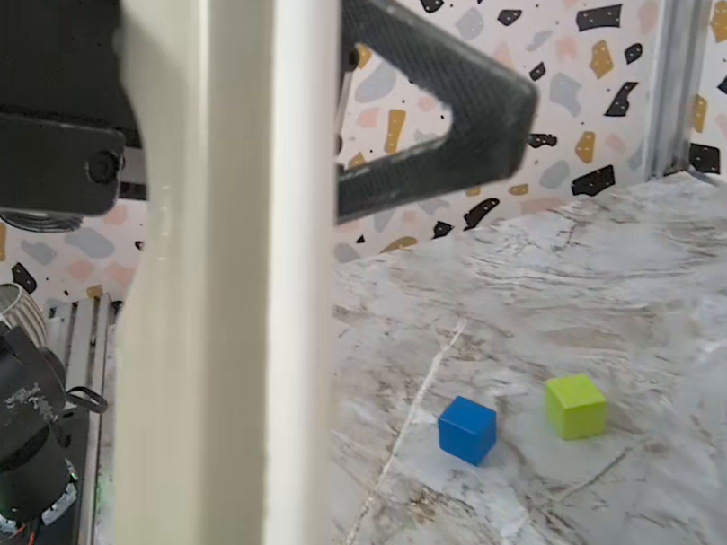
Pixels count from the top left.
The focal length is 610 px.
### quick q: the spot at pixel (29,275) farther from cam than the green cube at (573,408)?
Yes

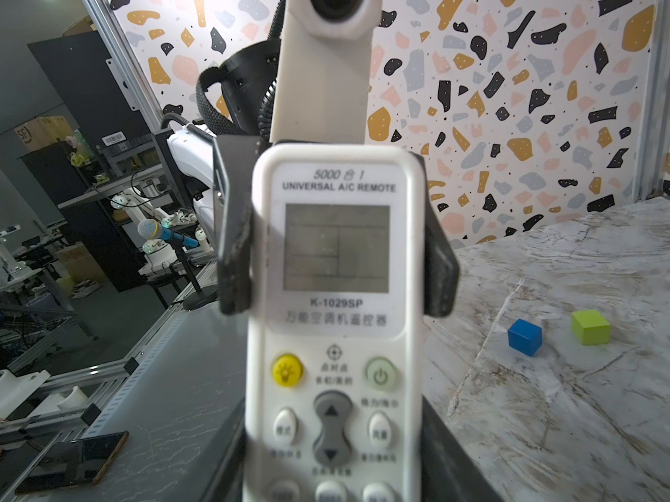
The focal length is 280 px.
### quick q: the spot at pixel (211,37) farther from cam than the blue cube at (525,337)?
Yes

